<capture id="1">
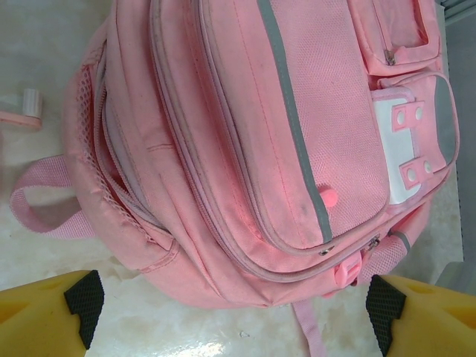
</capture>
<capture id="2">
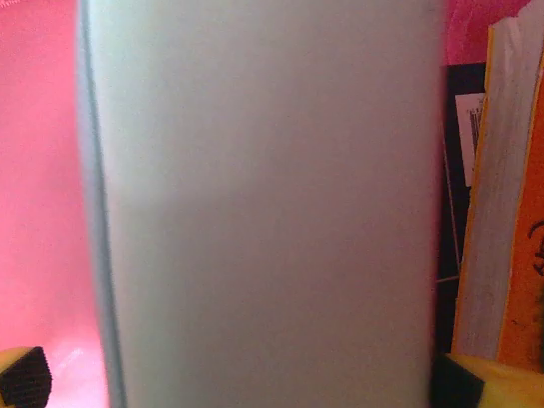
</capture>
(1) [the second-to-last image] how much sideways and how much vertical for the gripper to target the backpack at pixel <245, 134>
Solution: 0.006 m to the right; 0.019 m up
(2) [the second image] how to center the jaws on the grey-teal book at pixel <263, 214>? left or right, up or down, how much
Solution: 0.005 m to the right; 0.038 m up
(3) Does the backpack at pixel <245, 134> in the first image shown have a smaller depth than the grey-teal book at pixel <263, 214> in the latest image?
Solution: no
